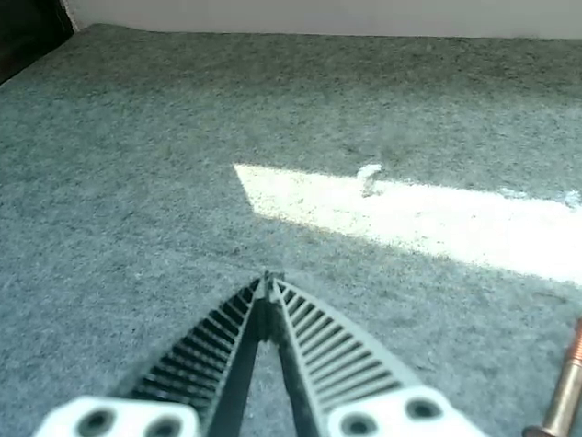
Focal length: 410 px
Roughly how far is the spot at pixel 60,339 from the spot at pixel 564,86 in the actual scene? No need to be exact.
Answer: 39 centimeters
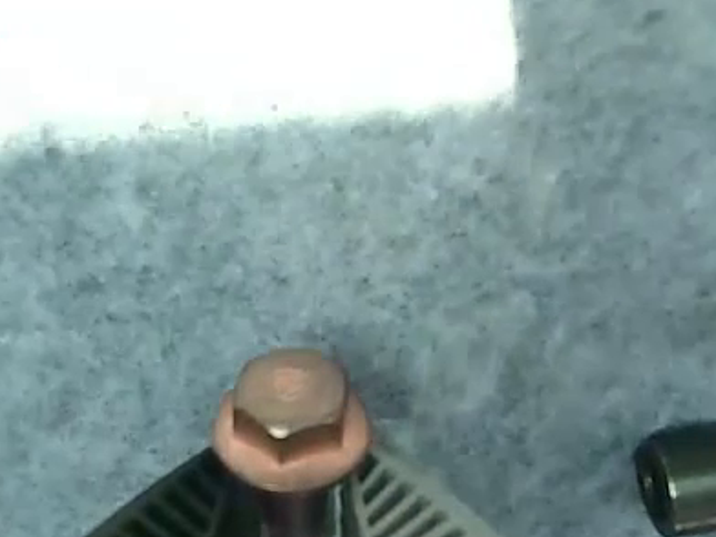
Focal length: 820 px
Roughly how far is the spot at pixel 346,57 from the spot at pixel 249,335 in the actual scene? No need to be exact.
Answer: 5 centimeters
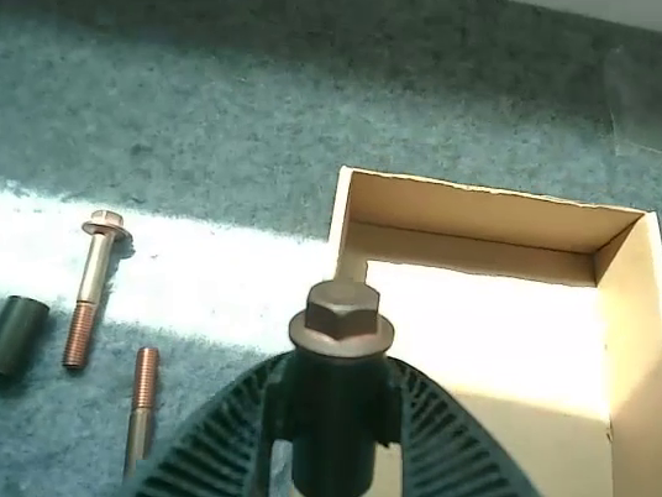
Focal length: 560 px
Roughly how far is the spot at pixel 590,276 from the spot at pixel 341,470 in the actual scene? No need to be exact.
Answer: 22 centimeters
